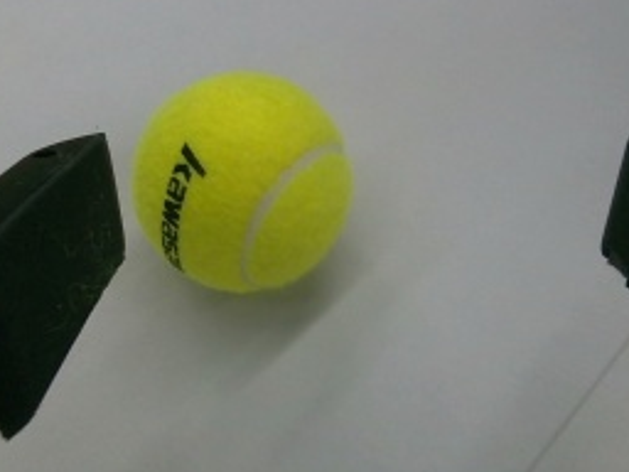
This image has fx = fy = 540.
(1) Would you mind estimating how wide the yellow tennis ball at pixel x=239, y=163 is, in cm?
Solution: 6.0 centimetres
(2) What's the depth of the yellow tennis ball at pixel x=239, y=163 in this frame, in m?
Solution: 0.134 metres
